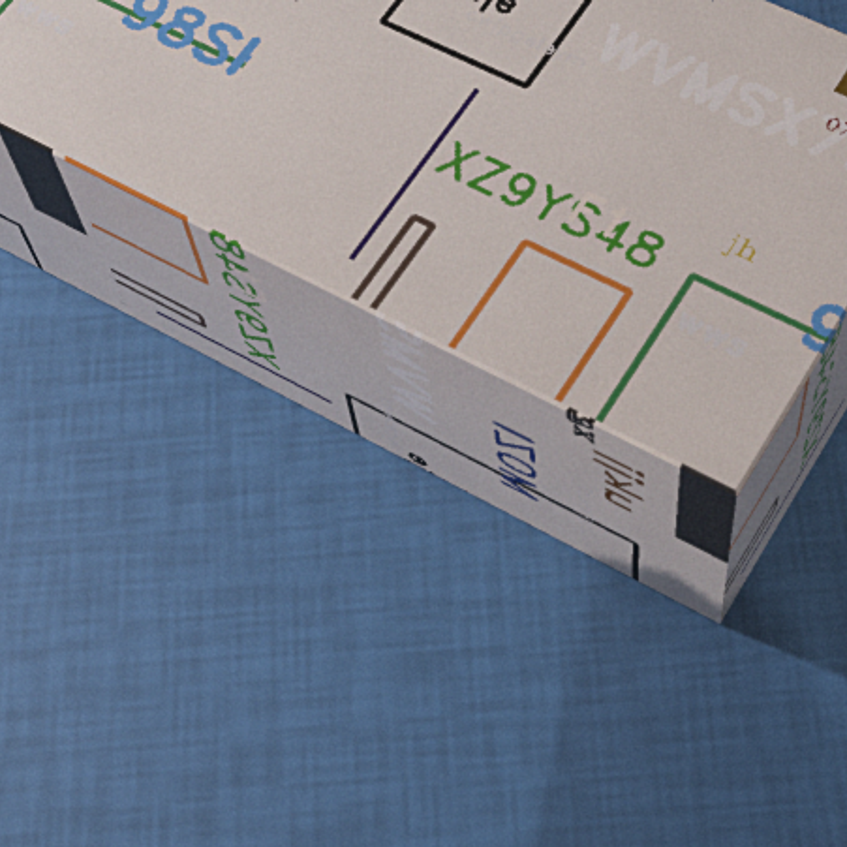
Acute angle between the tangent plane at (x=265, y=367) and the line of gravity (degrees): 0
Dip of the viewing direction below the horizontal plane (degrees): 61
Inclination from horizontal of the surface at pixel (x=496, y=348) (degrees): 0
